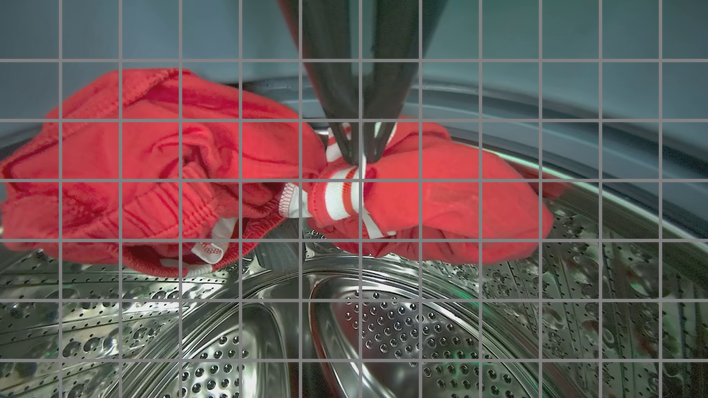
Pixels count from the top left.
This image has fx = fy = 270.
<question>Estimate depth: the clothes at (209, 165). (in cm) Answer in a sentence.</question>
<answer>Seen from the camera, the clothes at (209, 165) lies at a depth of 7.6 centimeters.</answer>
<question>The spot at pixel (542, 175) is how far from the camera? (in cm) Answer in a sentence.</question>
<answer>The distance from the camera to the spot at pixel (542, 175) is 12.9 centimeters.</answer>
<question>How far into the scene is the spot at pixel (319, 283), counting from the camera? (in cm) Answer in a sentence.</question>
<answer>Relative to the camera, the spot at pixel (319, 283) sits at a depth of 38.0 centimeters.</answer>
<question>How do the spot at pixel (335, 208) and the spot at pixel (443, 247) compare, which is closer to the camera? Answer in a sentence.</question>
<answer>Of the spot at pixel (335, 208) and the spot at pixel (443, 247), the shallower in depth is the spot at pixel (335, 208).</answer>
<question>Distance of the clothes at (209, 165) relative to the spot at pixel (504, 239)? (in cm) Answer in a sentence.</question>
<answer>Going straight from the spot at pixel (504, 239) to the clothes at (209, 165) covers 9.5 centimeters.</answer>
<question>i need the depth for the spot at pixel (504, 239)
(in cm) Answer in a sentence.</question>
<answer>The depth of the spot at pixel (504, 239) is 9.0 centimeters.</answer>
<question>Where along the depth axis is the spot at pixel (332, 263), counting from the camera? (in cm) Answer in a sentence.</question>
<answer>The depth of the spot at pixel (332, 263) is 39.7 centimeters.</answer>
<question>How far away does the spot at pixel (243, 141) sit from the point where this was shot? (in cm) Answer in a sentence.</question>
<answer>The spot at pixel (243, 141) appears at a camera distance of 8.2 centimeters.</answer>
